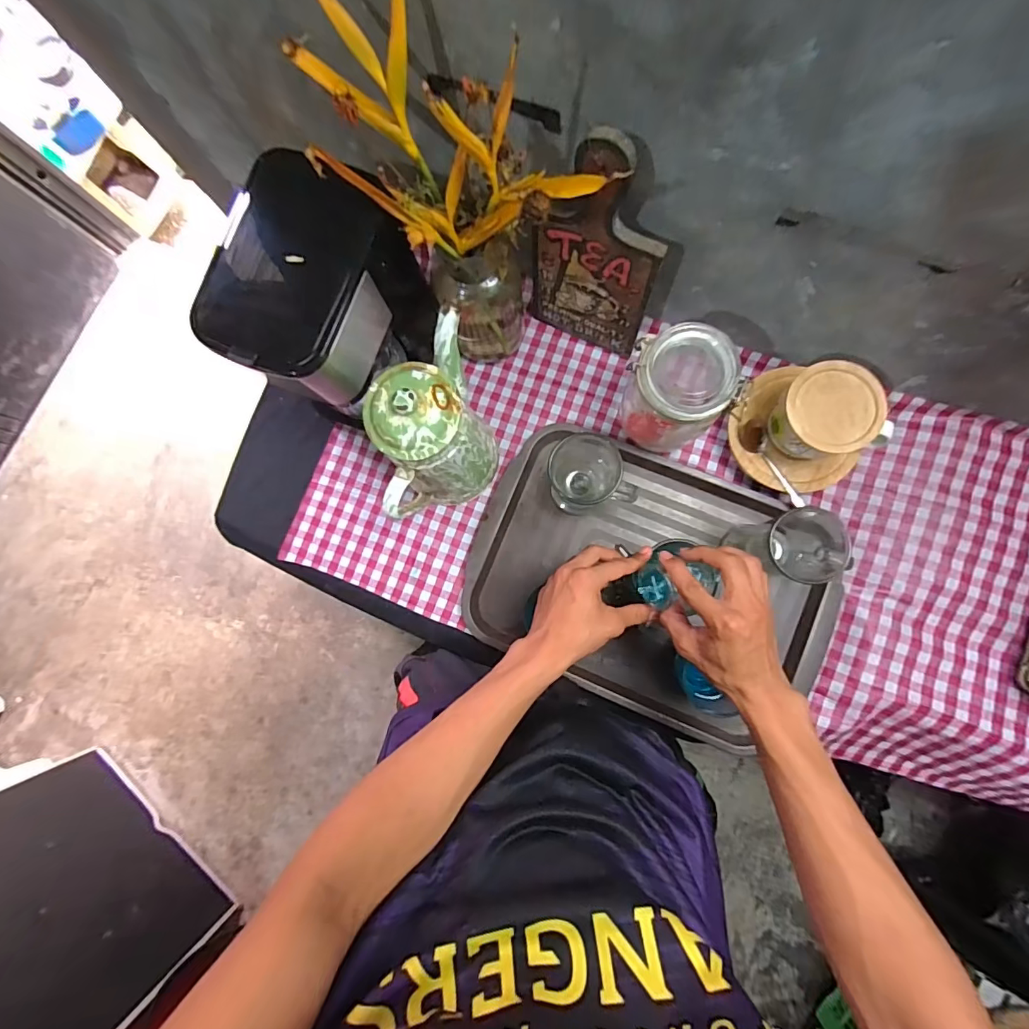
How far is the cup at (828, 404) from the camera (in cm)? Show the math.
Opposite edges: (766, 427), (891, 427)
True size ≈ 14.1 cm
Size in the image = 891 - 766 = 125 px
Focal length ≈ 470 px
Depth = focal length × true size / size in the image = 470 × 14.1 / 125 = 53.0 cm
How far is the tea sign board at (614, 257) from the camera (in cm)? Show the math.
Opposite edges: (631, 137), (541, 321)
True size ≈ 21.5 cm
Size in the image = √((631 - 541)² + (321 - 137)²) = 205 px
Depth = focal length × true size / size in the image = 470 × 21.5 / 205 = 49.3 cm
